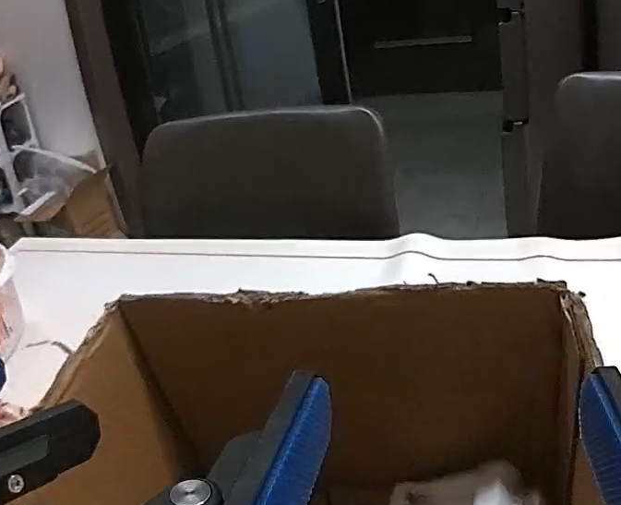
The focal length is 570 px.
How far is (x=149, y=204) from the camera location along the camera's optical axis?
2.517 ft

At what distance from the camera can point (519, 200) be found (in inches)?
65.72

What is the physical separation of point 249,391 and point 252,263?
31.6cm

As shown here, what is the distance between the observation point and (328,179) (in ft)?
2.14

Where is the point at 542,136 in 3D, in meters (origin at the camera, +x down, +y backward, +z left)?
(-0.333, -1.495, -0.649)

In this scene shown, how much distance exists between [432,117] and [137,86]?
5.722 feet

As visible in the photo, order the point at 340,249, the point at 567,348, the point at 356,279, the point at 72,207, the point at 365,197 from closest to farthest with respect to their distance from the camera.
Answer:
1. the point at 567,348
2. the point at 356,279
3. the point at 340,249
4. the point at 365,197
5. the point at 72,207

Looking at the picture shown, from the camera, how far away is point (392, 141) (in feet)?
9.03

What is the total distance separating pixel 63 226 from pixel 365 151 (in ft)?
4.55

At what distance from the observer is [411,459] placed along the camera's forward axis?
0.29m

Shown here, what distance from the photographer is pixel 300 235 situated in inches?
26.63

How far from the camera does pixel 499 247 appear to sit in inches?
20.63

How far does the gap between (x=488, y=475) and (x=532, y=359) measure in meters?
0.08

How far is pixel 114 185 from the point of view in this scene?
1821mm

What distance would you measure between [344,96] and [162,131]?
83.4 cm

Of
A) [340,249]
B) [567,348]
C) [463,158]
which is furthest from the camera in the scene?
[463,158]

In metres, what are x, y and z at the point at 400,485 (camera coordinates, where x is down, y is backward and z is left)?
(0.133, -0.304, -0.046)

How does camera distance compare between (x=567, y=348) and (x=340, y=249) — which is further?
(x=340, y=249)

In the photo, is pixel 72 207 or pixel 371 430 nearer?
pixel 371 430

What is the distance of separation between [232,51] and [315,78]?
261 millimetres

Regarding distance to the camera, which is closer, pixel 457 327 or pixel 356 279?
pixel 457 327

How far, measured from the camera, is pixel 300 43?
57.76 inches

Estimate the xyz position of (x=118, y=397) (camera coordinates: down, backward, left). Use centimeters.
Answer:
(7.4, -27.9, 10.3)
